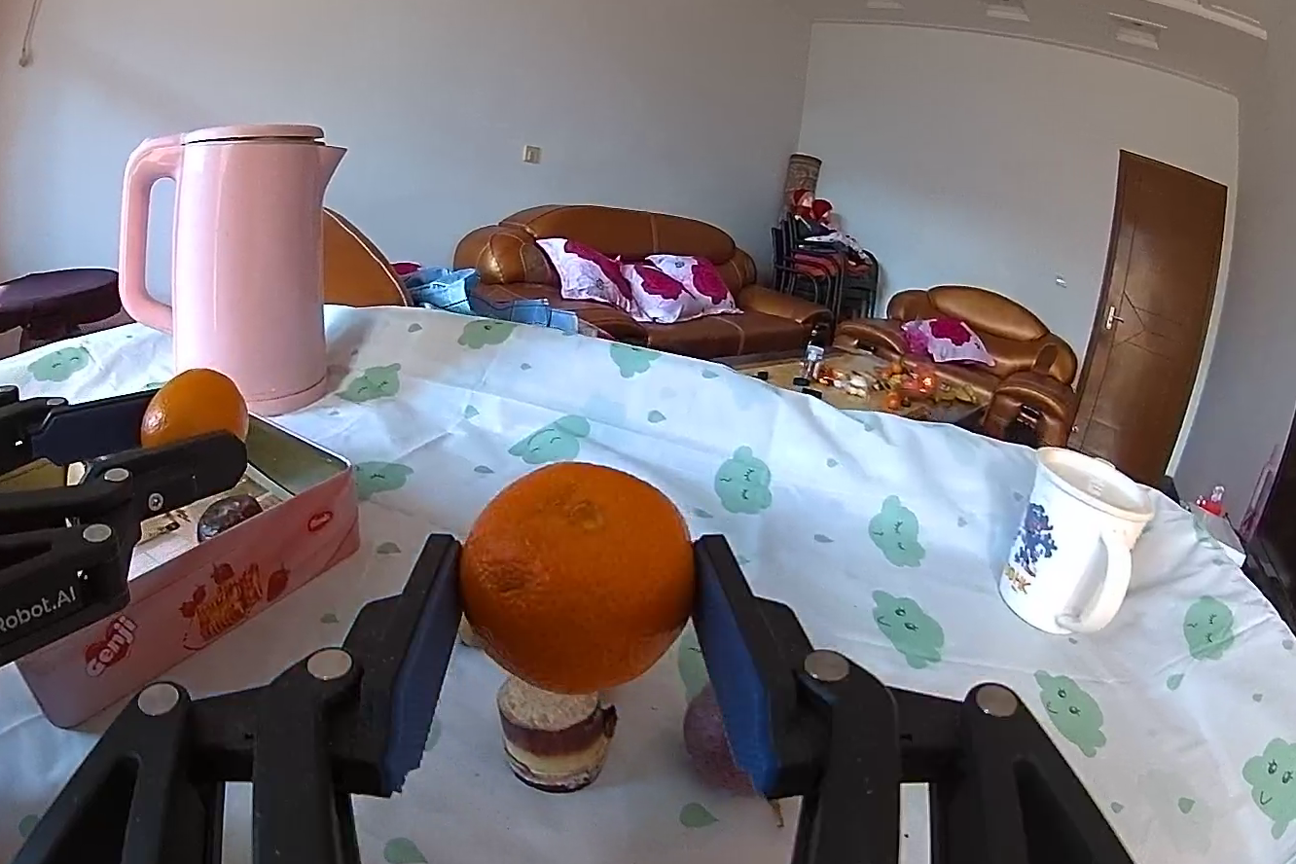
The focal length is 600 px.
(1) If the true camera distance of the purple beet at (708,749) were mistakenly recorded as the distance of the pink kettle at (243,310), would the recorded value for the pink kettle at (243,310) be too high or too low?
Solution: too low
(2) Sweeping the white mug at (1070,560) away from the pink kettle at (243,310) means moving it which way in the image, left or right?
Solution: right
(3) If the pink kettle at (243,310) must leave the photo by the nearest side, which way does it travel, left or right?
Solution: left
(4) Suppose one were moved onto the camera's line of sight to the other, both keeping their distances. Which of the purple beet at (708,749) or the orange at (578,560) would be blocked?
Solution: the purple beet
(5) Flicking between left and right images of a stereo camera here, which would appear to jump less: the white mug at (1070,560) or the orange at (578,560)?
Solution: the white mug
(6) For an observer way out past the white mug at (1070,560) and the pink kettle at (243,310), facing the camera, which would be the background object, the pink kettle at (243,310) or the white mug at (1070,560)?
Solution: the white mug
